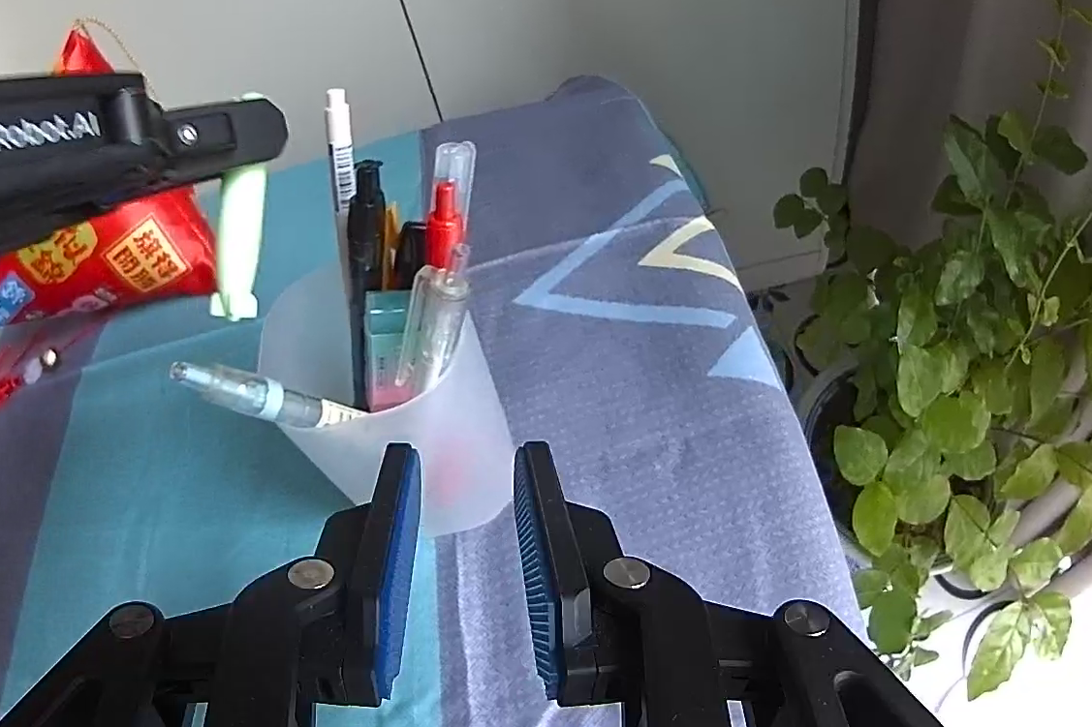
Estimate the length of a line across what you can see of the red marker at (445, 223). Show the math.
Physical size ≈ 2.3 cm
Edge pixels: (445, 180), (445, 267)
Apparent size = 267 − 180 = 87 px
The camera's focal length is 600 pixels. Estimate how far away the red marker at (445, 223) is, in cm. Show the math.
Depth = focal length × physical size / apparent size = 600 × 2.3 / 87 = 15.9 cm
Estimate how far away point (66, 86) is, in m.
0.077
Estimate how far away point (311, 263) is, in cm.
36.7
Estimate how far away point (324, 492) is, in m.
0.254
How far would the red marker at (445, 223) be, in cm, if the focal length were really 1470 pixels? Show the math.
Depth = focal length × physical size / apparent size = 1470 × 2.3 / 87 = 38.9 cm
